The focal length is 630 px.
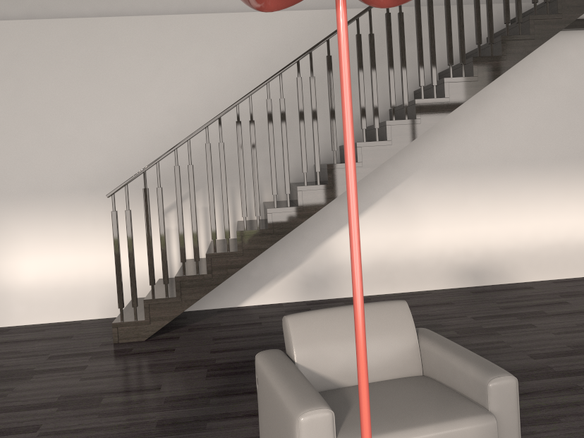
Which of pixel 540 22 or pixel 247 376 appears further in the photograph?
pixel 540 22

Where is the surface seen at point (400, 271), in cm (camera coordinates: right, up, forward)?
(115, -55, 662)

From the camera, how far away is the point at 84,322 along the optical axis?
629 cm

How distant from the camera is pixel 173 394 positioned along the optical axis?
13.6 ft

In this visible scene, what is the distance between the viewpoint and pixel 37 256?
6.32 m

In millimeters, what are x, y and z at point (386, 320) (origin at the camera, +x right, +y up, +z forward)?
(470, -501, 3109)

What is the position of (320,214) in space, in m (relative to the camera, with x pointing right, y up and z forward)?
(0.30, 0.05, 6.51)

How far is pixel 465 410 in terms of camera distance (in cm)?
252

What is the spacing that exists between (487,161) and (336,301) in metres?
2.19

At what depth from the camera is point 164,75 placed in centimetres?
626

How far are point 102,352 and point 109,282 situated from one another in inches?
50.8

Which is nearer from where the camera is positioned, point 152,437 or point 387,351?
point 387,351

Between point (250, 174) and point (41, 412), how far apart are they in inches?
123

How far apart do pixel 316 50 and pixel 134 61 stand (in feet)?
6.02

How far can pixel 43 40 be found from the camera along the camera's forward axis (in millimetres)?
6144

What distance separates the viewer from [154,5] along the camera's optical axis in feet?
23.5

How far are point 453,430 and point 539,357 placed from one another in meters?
2.20

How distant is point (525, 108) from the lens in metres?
6.58

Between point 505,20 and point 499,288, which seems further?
point 499,288

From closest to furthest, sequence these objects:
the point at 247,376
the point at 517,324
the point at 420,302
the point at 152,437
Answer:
the point at 152,437
the point at 247,376
the point at 517,324
the point at 420,302

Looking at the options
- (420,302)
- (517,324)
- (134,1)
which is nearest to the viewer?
(517,324)

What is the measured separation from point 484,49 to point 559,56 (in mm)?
1247

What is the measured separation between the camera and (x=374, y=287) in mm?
6615
